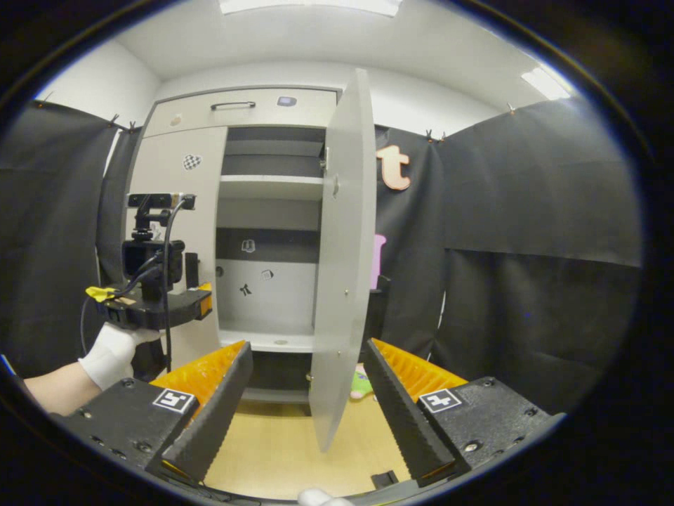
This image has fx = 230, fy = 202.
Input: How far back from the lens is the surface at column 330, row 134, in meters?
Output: 0.432 m
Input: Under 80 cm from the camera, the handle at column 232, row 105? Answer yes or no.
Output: yes
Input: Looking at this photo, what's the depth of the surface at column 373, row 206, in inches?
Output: 9.3 in
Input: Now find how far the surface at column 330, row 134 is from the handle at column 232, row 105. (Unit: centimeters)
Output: 28.9 cm
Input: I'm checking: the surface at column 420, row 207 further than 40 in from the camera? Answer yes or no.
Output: yes
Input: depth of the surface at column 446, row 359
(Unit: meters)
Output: 1.108 m
